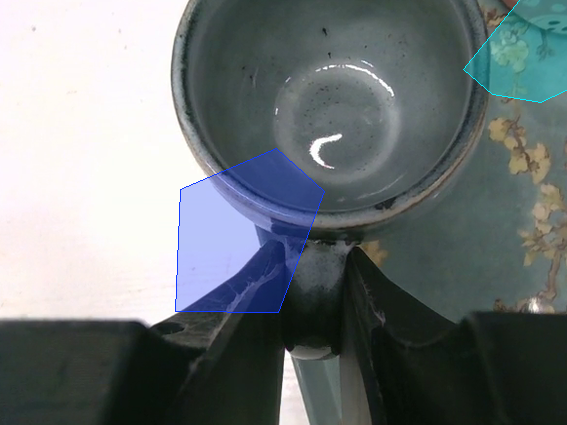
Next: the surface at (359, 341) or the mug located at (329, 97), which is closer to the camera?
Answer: The surface at (359, 341)
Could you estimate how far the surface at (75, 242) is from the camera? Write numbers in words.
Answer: Twenty-two centimetres
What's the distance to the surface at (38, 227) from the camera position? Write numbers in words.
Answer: Twenty-two centimetres
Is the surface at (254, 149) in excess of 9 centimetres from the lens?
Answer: Yes
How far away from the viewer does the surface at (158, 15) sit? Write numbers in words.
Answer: Twenty-one centimetres
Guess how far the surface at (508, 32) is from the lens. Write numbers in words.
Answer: Eighteen centimetres
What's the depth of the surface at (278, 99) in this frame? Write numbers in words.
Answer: Fourteen centimetres
